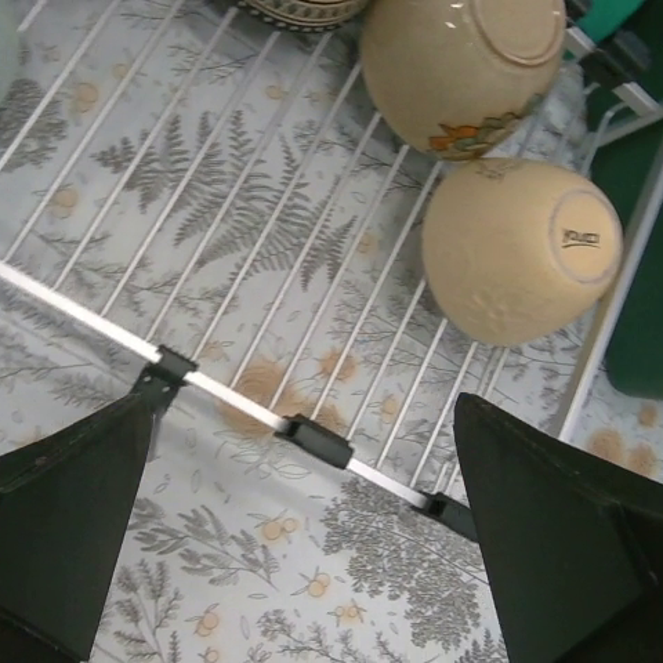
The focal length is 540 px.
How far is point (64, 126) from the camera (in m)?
0.289
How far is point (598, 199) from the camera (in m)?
0.274
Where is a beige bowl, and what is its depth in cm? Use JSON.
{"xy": [521, 238], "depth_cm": 26.8}
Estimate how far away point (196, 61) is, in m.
0.313
